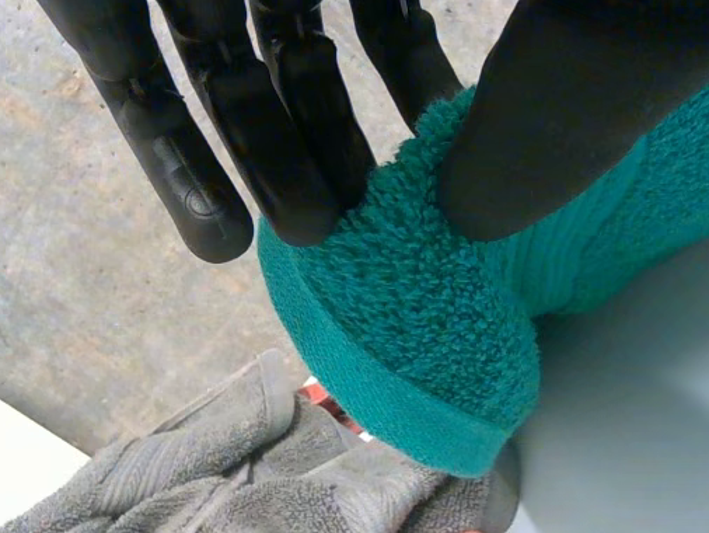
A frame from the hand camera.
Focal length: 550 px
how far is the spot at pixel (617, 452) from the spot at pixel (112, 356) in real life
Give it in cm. 56.2 cm
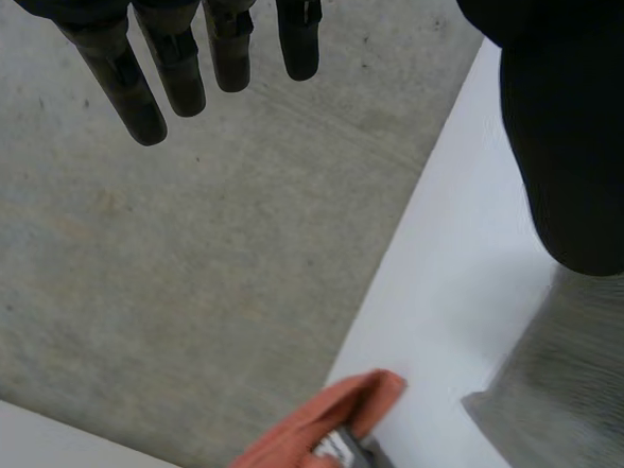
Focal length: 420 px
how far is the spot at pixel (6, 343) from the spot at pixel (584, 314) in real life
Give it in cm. 70.2 cm
